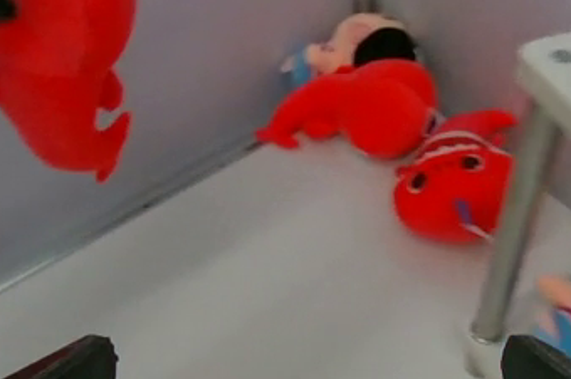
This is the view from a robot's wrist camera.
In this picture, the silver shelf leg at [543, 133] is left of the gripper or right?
right
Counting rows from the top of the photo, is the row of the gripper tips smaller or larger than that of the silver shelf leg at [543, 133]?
larger
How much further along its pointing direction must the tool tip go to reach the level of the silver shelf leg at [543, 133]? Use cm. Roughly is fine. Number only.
22
